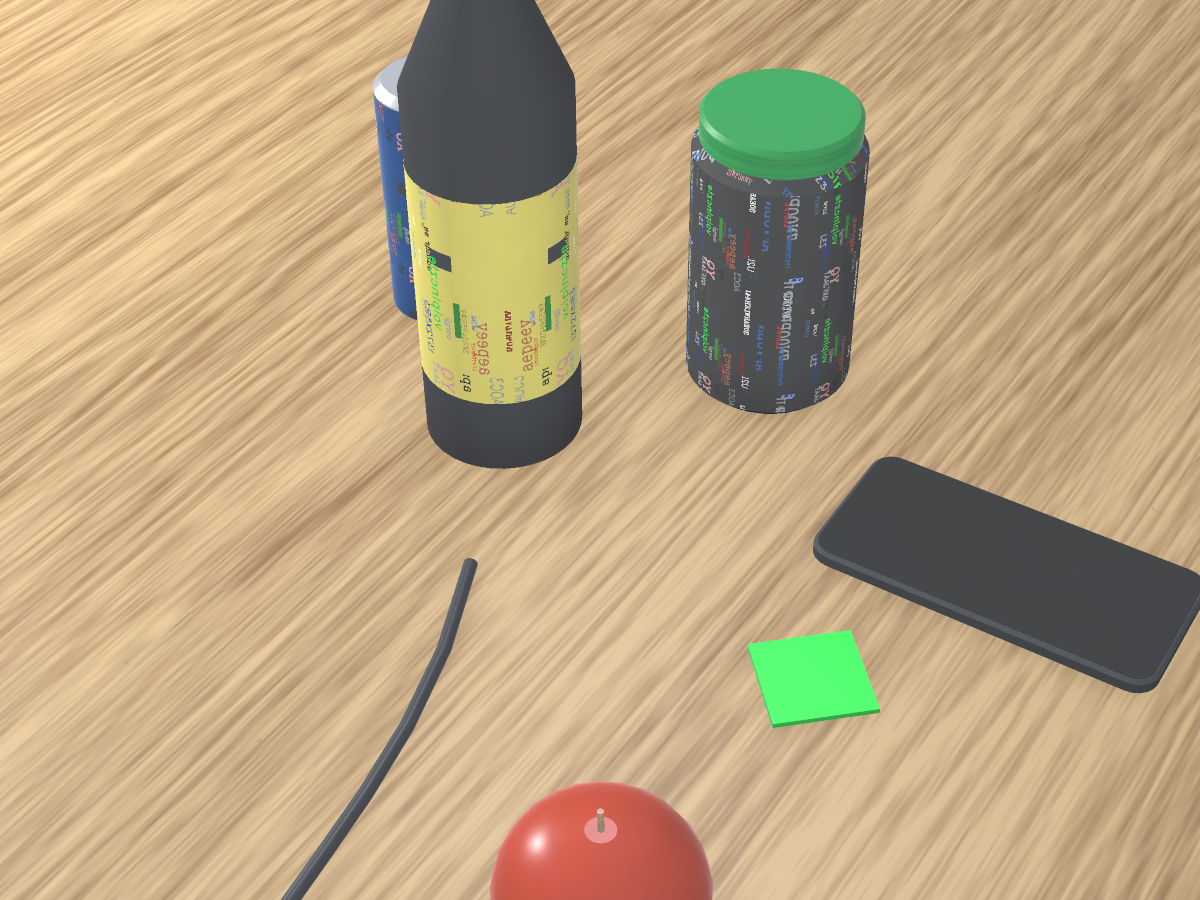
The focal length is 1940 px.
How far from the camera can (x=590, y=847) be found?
0.664 meters

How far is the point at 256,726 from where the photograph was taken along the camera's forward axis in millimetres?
801

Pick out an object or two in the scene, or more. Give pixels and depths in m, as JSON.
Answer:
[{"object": "jar", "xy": [775, 239], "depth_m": 0.872}, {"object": "phone", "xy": [1013, 572], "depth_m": 0.852}]

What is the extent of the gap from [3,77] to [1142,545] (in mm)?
743

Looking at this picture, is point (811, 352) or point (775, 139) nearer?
point (775, 139)

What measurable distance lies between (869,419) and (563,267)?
0.181 metres

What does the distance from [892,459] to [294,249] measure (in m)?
0.355

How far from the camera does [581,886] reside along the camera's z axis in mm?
657

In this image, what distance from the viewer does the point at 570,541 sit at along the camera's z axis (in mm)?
882

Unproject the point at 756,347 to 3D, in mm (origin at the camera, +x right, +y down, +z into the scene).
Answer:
(74, -48, 914)

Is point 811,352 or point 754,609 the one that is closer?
point 754,609

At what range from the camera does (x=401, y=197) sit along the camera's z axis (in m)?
0.950

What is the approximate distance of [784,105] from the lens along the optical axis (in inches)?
34.49

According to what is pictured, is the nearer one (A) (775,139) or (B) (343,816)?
(B) (343,816)

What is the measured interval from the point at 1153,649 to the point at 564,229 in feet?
1.015

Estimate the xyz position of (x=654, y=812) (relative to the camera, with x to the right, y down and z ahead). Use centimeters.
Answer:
(1.9, 12.7, 68.0)

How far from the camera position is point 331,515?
2.940ft

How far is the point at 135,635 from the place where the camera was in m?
0.840
